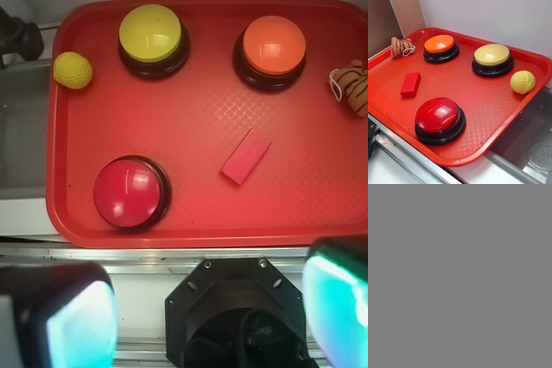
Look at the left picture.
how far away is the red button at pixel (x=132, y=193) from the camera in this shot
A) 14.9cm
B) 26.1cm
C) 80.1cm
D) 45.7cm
B
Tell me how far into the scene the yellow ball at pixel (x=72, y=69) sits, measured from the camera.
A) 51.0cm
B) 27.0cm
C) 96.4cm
B
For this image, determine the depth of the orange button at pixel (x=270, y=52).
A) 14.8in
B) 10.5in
B
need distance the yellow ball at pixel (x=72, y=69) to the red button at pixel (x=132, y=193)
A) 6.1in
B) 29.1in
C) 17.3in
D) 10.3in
A
